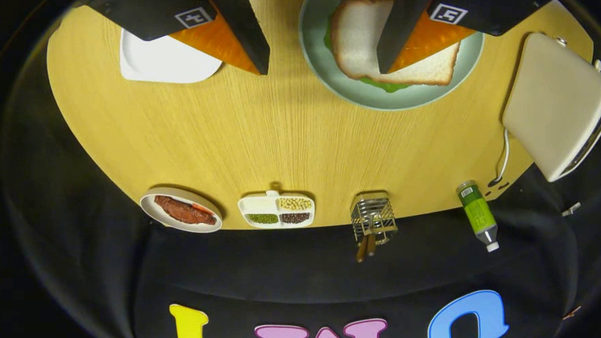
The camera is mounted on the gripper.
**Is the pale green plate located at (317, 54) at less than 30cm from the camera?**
yes

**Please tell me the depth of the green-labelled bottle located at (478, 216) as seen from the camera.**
39.1cm

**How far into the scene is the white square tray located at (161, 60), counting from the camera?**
18.1cm

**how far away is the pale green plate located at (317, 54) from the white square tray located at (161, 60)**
17.2cm

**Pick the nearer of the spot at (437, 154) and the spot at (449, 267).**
the spot at (437, 154)

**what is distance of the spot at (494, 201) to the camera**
59.3cm

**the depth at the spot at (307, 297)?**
49.3cm

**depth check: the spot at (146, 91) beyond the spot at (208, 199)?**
no

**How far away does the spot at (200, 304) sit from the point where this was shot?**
48.2cm

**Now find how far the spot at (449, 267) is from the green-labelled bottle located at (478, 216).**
22.2cm

